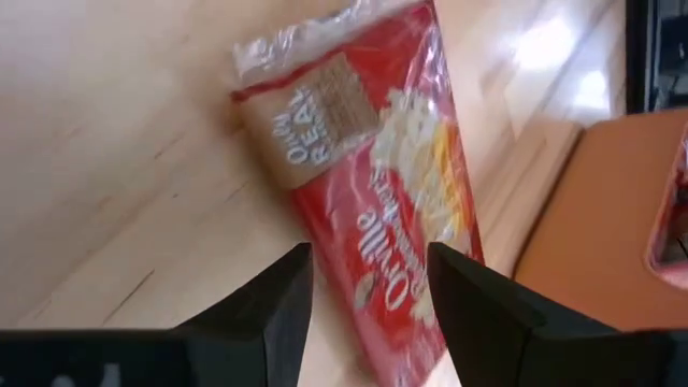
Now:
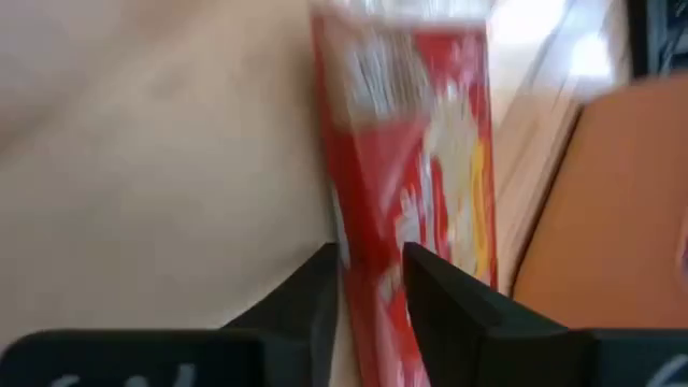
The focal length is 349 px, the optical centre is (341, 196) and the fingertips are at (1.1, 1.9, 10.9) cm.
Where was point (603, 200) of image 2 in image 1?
[593, 209]
